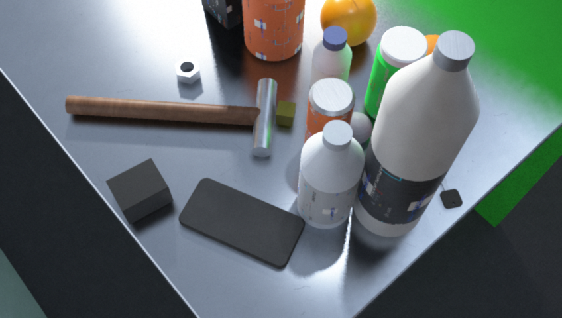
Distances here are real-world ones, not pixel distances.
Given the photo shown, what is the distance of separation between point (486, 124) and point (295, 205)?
291 mm

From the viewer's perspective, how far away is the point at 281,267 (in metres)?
0.684

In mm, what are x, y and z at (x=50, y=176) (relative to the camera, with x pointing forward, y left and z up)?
(1702, 683, -52)

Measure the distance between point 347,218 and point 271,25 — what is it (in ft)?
0.898

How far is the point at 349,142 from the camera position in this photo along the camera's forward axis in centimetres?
57.8

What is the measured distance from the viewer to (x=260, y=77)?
0.824 metres

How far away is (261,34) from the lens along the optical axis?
2.578 ft

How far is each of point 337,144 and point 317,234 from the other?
0.177 m

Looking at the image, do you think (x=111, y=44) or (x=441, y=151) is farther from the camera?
(x=111, y=44)

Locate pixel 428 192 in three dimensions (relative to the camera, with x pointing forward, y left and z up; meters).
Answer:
(0.606, -0.156, -0.035)

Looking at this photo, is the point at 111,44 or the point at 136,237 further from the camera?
the point at 111,44

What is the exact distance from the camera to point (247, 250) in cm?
69.1

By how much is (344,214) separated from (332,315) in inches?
4.66

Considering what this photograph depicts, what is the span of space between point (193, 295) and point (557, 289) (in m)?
1.245

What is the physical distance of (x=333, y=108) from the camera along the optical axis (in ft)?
2.096

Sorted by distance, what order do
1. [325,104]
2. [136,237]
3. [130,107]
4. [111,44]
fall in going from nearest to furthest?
[325,104], [136,237], [130,107], [111,44]

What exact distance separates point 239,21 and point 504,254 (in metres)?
1.113

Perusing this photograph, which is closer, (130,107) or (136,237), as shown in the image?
(136,237)

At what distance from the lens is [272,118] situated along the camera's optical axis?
76.5 centimetres

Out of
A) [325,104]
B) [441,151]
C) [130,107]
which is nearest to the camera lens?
[441,151]

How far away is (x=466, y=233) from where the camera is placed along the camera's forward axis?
1633 millimetres

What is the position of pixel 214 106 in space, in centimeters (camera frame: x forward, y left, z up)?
(76.8, 8.9, 7.0)

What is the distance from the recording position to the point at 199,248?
2.294 feet
